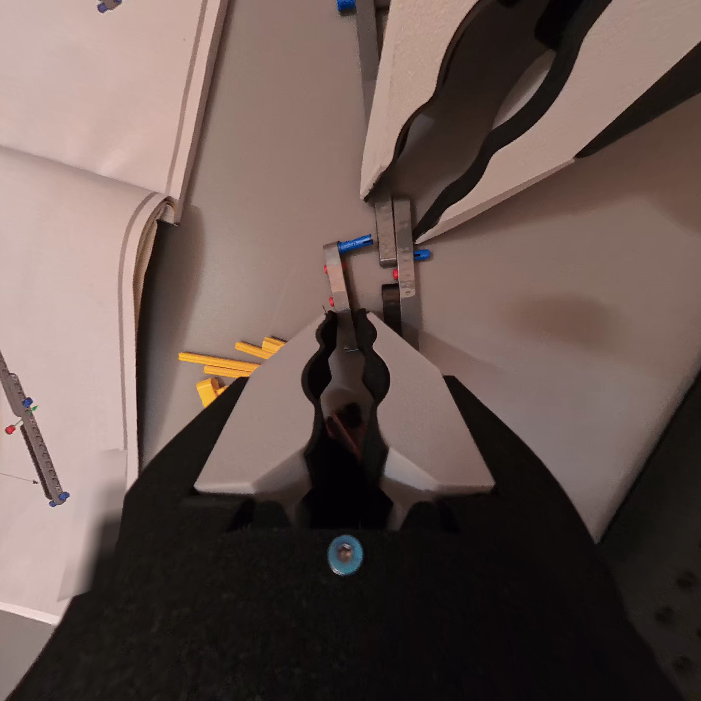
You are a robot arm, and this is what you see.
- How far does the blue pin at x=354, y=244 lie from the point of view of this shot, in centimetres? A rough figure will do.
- Estimated at 14 centimetres.
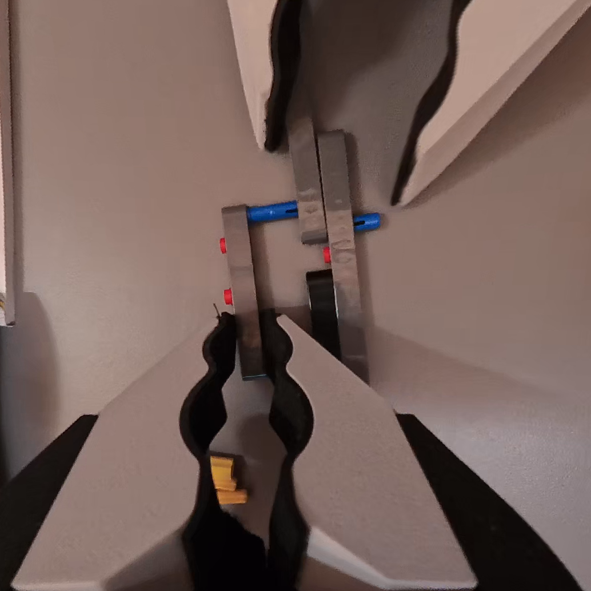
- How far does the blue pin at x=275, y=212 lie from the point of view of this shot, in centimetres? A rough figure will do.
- Estimated at 15 centimetres.
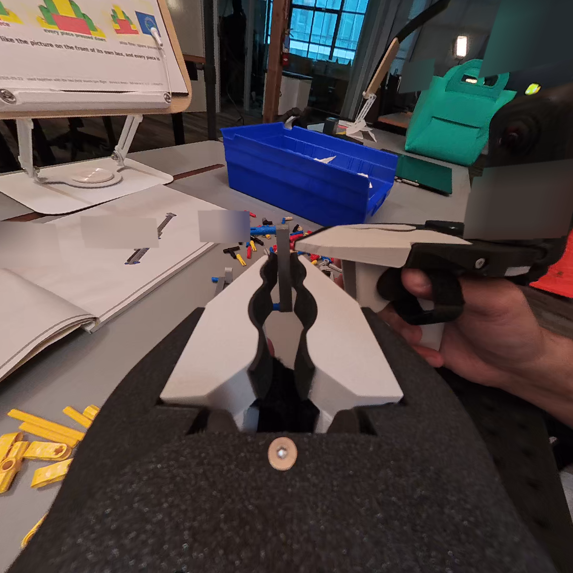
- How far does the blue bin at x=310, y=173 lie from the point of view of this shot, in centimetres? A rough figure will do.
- Estimated at 38 centimetres.
